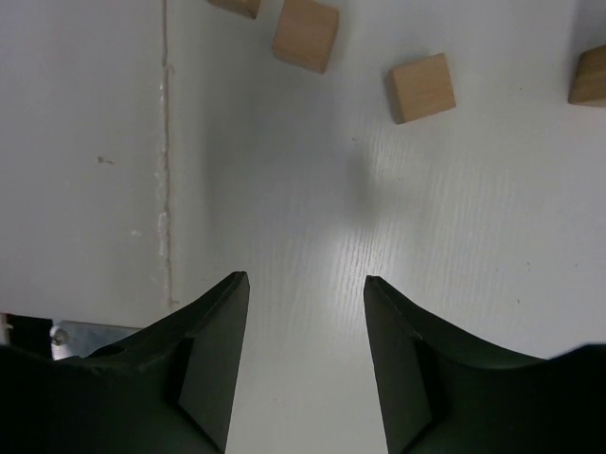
Does the small light tan wooden cube @ (421, 82) sit sideways between the wood block @ (308, 26) and the image's left edge?
a. yes b. no

b. no

If a hand at the photo's centre reaches for the small light tan wooden cube @ (421, 82), does it go right or left?
a. right b. left

a. right

